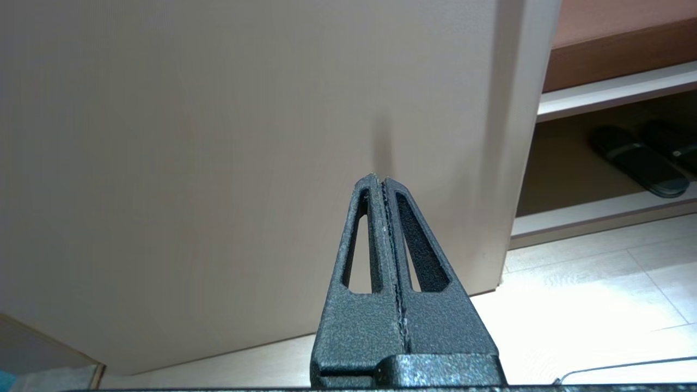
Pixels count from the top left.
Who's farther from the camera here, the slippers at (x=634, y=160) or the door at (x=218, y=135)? The slippers is the farther one.
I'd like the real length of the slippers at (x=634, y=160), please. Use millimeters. It's about 266 mm long.
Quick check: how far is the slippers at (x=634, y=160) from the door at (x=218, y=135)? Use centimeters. That's roughly 100.2 cm.
